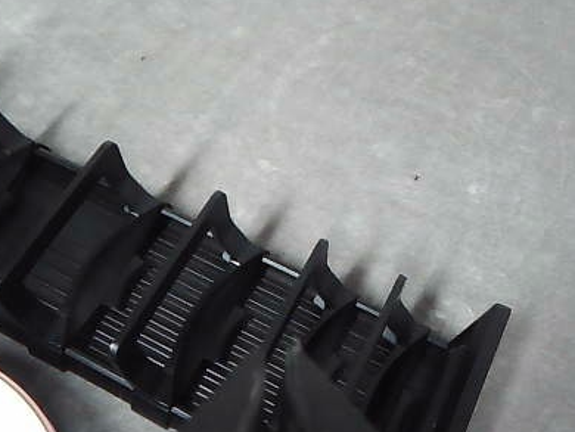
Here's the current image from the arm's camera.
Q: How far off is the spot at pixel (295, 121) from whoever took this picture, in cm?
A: 47.9 cm
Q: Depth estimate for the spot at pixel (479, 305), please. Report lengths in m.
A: 0.411 m
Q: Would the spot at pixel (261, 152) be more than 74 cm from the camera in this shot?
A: no
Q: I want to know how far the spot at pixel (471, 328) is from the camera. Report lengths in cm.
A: 34.3 cm
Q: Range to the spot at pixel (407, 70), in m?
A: 0.506 m
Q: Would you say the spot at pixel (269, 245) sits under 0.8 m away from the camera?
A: yes
